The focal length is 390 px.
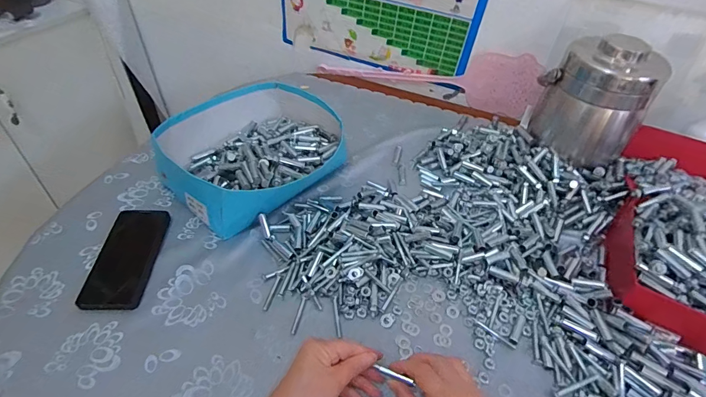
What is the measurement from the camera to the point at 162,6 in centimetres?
110.6

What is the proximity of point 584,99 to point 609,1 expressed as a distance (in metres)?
0.215

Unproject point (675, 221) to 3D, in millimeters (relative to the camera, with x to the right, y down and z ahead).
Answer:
(433, 32, 533)

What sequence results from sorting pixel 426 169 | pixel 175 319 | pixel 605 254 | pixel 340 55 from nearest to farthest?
pixel 175 319 → pixel 605 254 → pixel 426 169 → pixel 340 55

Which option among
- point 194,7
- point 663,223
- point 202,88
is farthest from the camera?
point 202,88

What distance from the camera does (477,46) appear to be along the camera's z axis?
2.729 ft

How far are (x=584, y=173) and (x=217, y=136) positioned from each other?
655 mm

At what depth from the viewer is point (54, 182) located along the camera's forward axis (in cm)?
117.9

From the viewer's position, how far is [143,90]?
48.39 inches

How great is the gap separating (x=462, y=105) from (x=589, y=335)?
0.583 meters

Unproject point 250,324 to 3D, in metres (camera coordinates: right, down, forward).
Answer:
(-0.132, 0.161, 0.488)

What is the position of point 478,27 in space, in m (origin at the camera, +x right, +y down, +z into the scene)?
(0.257, -0.350, 0.805)

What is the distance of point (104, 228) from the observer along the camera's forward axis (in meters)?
0.575

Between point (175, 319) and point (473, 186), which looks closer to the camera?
point (175, 319)

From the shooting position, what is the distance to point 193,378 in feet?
1.426

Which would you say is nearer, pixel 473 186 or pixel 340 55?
pixel 473 186

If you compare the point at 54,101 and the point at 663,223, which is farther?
the point at 54,101

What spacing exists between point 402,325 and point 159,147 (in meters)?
0.467

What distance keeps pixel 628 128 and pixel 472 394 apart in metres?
0.536

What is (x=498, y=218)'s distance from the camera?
62.5 cm

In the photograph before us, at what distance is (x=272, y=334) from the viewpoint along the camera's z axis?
0.479 meters

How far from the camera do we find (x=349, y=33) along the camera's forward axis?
0.910 meters

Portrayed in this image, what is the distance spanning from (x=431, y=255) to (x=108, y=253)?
0.461 meters
